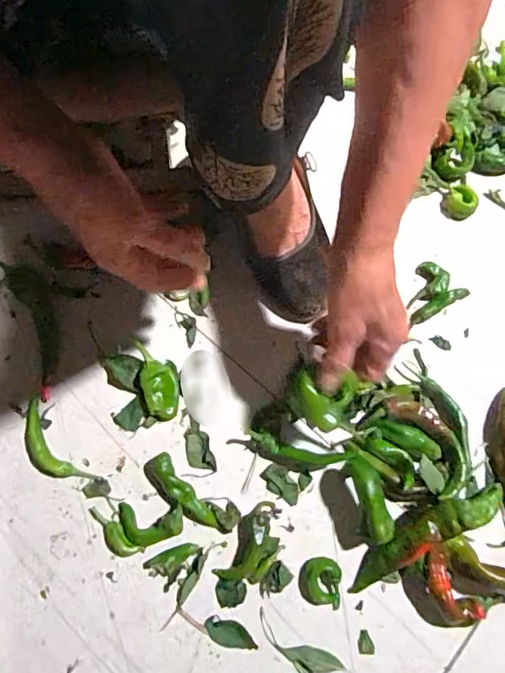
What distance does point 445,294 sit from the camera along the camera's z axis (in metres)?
0.51

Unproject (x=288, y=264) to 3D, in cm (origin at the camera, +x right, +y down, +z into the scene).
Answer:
(3.8, -7.6, 49.4)

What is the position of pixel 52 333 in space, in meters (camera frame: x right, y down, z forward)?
(-0.212, -0.003, 0.500)

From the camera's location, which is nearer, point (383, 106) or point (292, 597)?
point (383, 106)

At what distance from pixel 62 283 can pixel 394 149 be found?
1.202ft

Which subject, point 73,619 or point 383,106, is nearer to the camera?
point 383,106

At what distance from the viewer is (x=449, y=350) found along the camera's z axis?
0.50 metres

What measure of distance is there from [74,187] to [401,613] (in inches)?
17.70

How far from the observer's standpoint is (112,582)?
439 millimetres

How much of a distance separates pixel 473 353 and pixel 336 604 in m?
0.28

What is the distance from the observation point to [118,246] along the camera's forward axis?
0.33m

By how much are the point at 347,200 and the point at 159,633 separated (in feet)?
1.35

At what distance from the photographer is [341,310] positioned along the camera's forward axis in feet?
1.19

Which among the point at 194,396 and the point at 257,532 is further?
the point at 194,396

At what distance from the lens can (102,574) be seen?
1.447 ft

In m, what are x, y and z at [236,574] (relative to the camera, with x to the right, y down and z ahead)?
(-0.015, 0.219, 0.433)

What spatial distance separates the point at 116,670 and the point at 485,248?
0.57 metres

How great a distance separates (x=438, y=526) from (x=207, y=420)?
233 millimetres

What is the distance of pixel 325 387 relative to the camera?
1.322 ft

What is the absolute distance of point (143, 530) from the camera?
0.44m

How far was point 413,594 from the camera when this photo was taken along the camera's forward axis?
43.8cm
